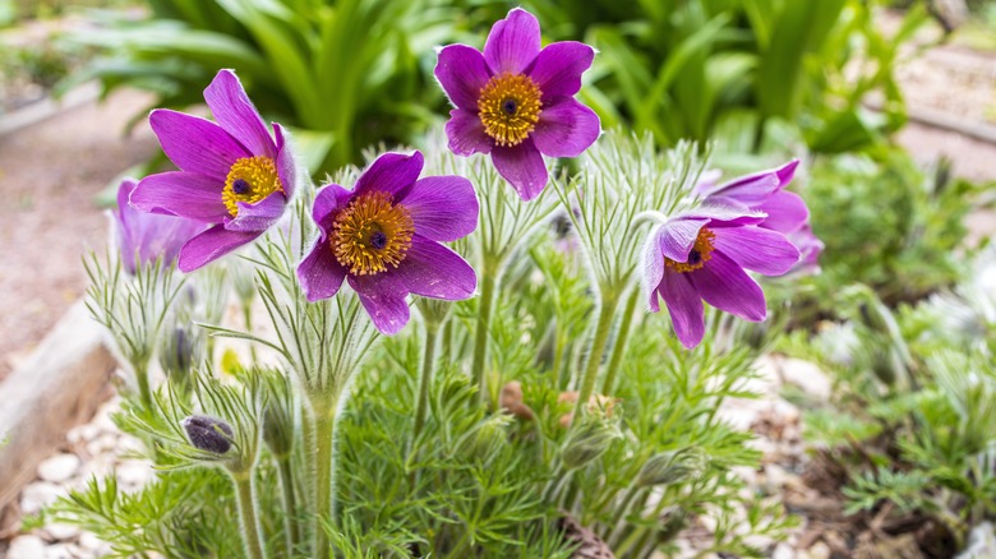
Does the orange pollen ring at 372,234 measure less than 4 cm from side to side? Yes.
i wonder if the purple petal at 196,143 is wider than 3.6 cm No.
The green stem at 484,328 — how wide is it in reality (cm)? 0.4 cm.
Would a 10 cm slot accommodate the purple pasque flower at 218,172 widthwise? Yes.
